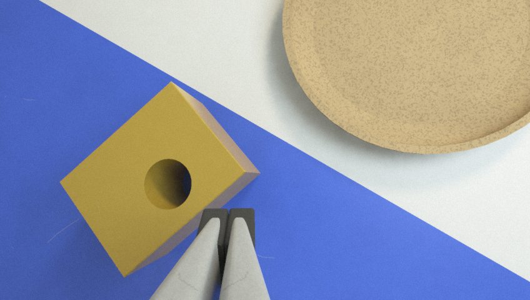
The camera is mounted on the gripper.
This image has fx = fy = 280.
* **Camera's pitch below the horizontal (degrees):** 80
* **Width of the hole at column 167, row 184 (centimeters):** 2.3
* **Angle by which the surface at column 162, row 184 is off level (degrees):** 90
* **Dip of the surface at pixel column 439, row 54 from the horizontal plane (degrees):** 0
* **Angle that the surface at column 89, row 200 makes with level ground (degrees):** 0
